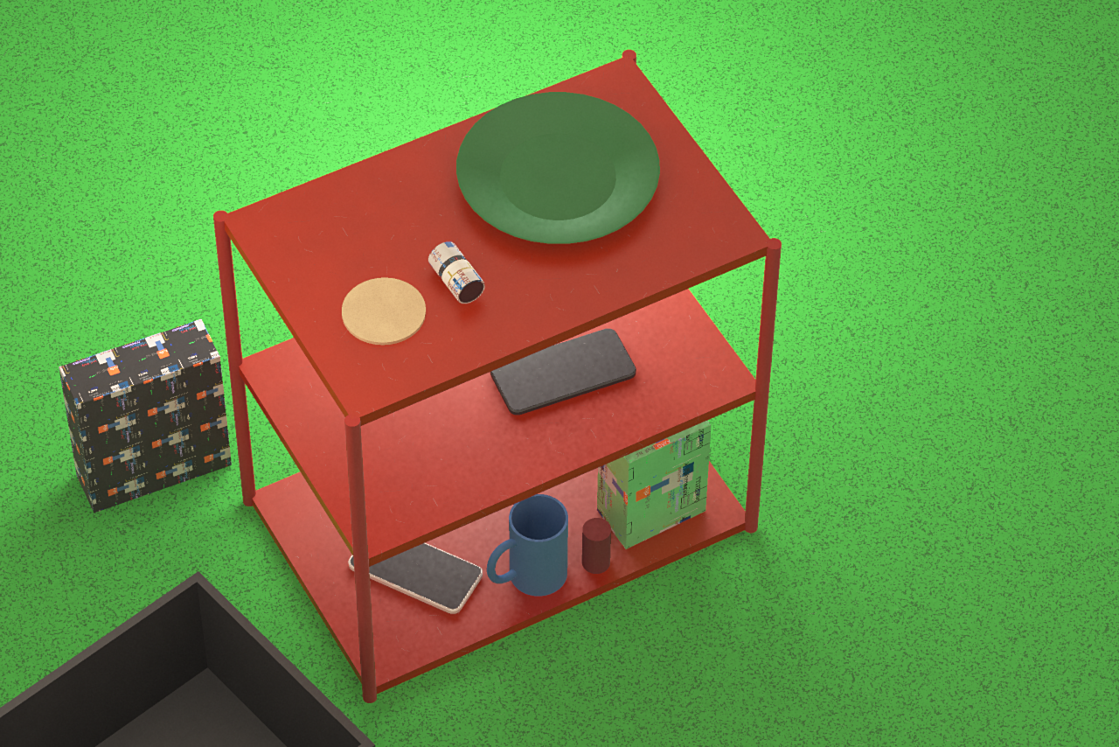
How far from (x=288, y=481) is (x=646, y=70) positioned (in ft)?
2.625

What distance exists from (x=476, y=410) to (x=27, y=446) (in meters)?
0.613

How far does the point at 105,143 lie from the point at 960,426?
1143 millimetres

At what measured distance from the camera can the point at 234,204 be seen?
14.670 ft

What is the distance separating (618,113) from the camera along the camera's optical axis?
3860mm

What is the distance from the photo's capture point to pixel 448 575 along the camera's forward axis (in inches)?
161.05

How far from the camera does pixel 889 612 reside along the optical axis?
4.091 m

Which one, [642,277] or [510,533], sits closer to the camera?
[642,277]

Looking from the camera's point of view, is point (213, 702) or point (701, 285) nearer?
point (213, 702)

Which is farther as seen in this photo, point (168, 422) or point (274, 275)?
point (168, 422)

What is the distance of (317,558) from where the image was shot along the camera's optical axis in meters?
4.115

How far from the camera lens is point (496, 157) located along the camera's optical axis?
383.4 cm

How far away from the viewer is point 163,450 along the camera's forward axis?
4.138 m

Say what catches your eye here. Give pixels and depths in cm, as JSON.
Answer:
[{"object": "coaster", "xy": [383, 310], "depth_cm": 370.4}]

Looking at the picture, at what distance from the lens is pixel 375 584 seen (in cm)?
409.2

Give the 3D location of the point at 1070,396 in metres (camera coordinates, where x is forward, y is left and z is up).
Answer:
(4.289, -0.612, -0.028)

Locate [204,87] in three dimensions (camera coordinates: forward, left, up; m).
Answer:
(4.595, 0.456, 0.366)

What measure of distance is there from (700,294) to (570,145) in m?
0.578
